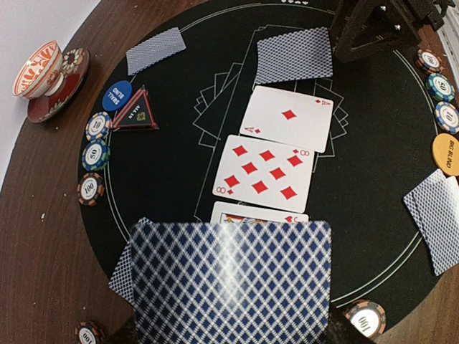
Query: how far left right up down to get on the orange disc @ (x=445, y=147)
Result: 0.220 metres right and 0.040 metres up
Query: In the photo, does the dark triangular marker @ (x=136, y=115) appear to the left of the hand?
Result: Yes
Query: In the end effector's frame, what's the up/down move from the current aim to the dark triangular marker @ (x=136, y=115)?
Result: 0.048 metres up
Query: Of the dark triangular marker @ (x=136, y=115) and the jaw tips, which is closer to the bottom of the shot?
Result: The jaw tips
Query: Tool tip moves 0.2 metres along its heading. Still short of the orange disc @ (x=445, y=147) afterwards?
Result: No
